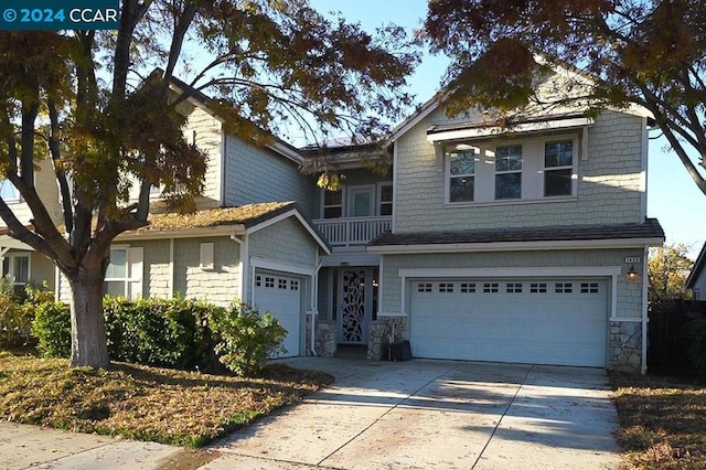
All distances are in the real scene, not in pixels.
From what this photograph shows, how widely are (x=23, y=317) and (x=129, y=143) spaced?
28.3ft

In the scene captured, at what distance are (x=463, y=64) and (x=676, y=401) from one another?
6.37 meters

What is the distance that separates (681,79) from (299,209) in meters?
9.09

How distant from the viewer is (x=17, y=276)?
1952cm

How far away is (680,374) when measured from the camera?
13.0 metres

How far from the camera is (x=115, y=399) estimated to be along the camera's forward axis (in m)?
8.59

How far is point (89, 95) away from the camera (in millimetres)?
9016

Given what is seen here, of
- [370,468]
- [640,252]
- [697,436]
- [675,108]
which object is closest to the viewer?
[370,468]

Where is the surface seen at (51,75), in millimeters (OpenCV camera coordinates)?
(-4300, -2272, 8312)

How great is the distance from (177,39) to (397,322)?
889cm

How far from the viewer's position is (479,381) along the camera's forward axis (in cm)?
1155

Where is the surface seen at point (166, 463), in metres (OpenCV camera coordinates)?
(-1.99, 2.43, 6.19)

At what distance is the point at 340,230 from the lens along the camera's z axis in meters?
18.8

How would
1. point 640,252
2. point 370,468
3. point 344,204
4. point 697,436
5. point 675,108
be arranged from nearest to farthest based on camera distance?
point 370,468
point 697,436
point 675,108
point 640,252
point 344,204

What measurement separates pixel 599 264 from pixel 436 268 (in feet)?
13.0

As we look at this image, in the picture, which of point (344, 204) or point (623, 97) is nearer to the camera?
point (623, 97)

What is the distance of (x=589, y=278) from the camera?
1387 cm

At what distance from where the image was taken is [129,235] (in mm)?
14469

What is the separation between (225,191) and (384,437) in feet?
31.3

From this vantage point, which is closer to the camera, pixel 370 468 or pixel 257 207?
pixel 370 468

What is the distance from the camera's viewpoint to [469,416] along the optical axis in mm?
8320

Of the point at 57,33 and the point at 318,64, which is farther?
the point at 318,64

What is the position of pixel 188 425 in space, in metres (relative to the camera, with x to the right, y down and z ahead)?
(-2.10, 2.42, 7.42)
